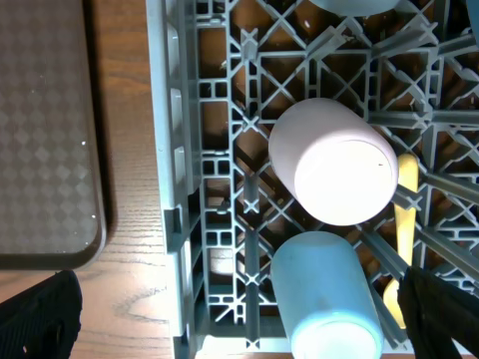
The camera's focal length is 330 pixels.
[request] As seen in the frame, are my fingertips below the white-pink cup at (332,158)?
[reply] Yes.
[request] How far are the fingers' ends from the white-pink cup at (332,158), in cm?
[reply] About 10.4 centimetres.
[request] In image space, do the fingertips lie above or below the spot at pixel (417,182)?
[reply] Below.
